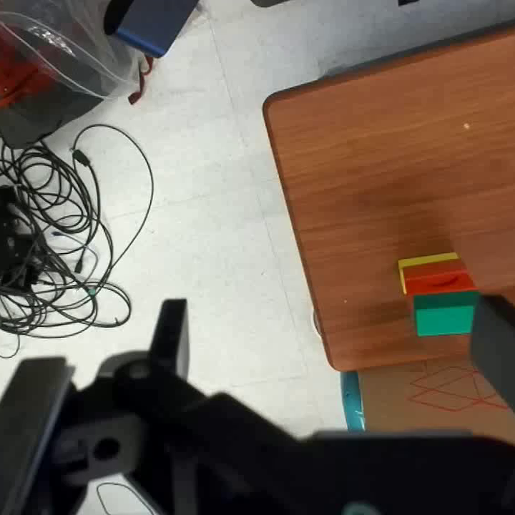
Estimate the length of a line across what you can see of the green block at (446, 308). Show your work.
Real size ≈ 3.9 cm
Endpoints: (445, 293), (448, 334)
Size in the image = √((448 − 445)² + (334 − 293)²) = 41 px
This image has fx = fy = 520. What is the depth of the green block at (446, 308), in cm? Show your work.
Depth = focal length × real size ÷ size in the image = 520 × 3.9 ÷ 41 = 49.5 cm
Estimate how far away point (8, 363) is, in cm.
186.8
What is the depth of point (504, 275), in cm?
59.3
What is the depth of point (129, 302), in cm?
166.4
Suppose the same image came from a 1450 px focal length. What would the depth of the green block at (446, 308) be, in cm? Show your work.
Depth = focal length × real size ÷ size in the image = 1450 × 3.9 ÷ 41 = 137.9 cm
